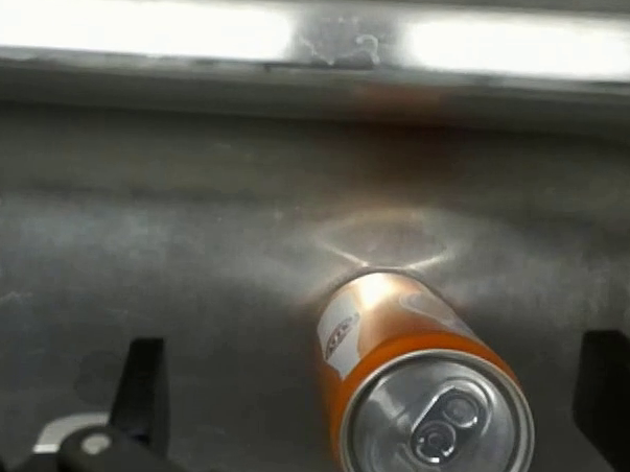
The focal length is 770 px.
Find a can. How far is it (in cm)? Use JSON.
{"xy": [423, 396], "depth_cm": 22.2}
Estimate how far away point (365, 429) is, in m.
0.22
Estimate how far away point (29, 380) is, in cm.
31.6
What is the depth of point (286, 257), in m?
0.30
